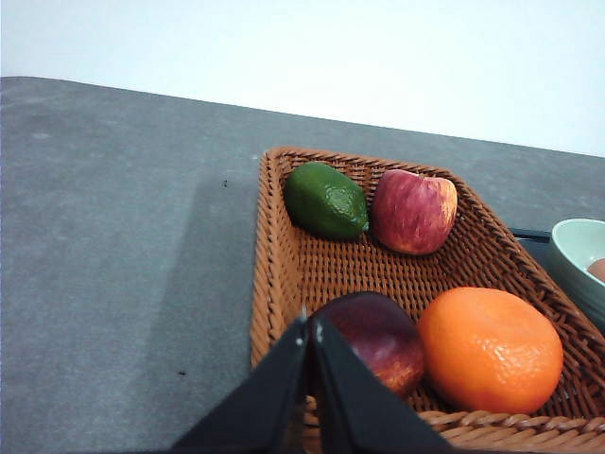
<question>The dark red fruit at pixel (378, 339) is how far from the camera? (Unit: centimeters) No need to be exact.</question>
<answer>approximately 21 centimeters</answer>
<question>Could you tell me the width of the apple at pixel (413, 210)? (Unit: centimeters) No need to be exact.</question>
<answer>approximately 7 centimeters</answer>
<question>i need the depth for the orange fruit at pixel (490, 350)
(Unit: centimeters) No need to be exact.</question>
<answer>approximately 22 centimeters</answer>
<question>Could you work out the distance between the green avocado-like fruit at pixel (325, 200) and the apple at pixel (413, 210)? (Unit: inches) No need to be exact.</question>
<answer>approximately 3 inches</answer>
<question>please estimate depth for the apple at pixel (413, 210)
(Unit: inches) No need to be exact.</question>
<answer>approximately 13 inches</answer>
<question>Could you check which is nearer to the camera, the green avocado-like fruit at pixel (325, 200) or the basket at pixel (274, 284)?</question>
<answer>the basket</answer>
